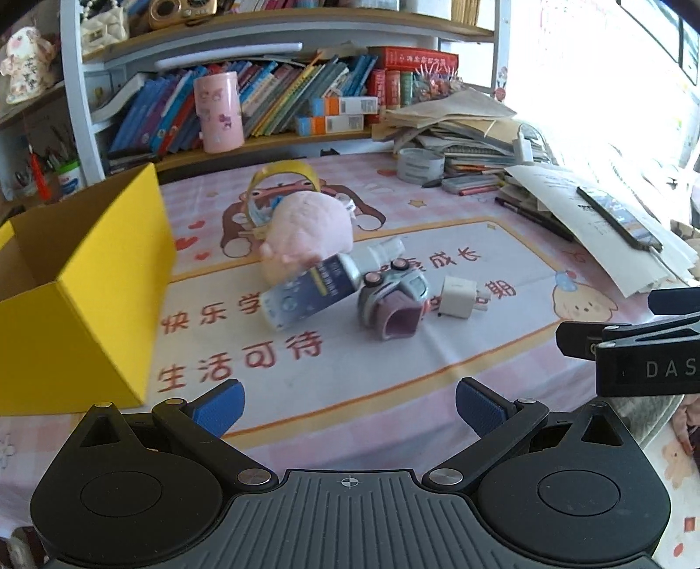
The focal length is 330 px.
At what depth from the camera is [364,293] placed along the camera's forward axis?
24.4 centimetres

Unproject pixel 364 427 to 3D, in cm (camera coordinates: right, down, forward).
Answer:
(0.8, 8.0, 19.8)

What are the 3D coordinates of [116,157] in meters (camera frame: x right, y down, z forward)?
(-0.516, -0.315, 0.527)

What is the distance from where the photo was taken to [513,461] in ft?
0.199

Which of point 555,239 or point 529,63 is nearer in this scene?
point 555,239

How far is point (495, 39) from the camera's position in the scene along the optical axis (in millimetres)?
534

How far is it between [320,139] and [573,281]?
1.833 feet

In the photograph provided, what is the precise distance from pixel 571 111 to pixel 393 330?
146.3cm

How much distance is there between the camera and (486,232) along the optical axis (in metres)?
0.390

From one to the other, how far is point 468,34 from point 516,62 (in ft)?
1.525

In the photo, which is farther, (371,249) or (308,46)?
(308,46)

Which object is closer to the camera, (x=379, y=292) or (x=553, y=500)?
(x=553, y=500)

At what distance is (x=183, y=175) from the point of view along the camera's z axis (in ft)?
2.035

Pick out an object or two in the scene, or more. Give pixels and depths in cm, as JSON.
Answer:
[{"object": "blue bottle", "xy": [315, 291], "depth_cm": 24.0}, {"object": "open yellow box", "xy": [88, 298], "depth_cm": 14.6}, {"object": "pink plush toy", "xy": [309, 230], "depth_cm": 26.2}, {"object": "yellow tape roll", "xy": [282, 184], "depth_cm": 51.0}, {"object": "white charger plug", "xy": [457, 296], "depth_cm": 26.0}, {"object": "pink canister", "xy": [219, 112], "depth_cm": 50.9}]

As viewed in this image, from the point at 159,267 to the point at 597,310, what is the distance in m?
0.456

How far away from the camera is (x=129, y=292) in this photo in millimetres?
208

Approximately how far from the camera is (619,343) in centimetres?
10.2

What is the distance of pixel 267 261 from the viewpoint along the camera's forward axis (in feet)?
0.848
